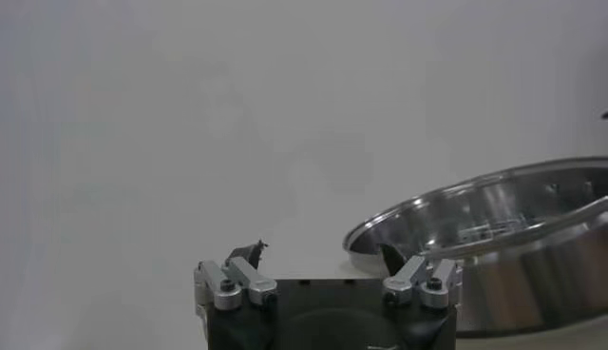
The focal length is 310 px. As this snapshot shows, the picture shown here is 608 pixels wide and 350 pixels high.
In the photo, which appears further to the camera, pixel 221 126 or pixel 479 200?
pixel 221 126

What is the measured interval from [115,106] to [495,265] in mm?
709

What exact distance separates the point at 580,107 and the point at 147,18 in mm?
968

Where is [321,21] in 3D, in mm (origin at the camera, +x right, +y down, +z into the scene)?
(35, -336, 677)

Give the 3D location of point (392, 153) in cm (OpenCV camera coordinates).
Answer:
(19.2, -5.0, 68.7)

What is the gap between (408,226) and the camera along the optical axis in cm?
48.1

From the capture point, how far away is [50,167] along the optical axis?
2.076ft

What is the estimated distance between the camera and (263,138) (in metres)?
0.674

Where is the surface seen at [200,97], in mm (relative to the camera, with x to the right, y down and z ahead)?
(-222, -167, 661)

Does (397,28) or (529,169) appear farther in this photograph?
(397,28)

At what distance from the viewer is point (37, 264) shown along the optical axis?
63.7 centimetres

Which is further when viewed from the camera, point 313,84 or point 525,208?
point 313,84

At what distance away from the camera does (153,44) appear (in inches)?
25.55

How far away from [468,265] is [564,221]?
7.2 centimetres

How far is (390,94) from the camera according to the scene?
0.686 m

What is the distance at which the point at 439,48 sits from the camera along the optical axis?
0.687m

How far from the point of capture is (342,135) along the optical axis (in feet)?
2.242

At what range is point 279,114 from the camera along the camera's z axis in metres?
0.675

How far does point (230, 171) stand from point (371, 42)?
41.7 cm

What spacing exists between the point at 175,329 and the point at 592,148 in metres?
1.010

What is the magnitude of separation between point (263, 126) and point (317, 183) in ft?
0.552
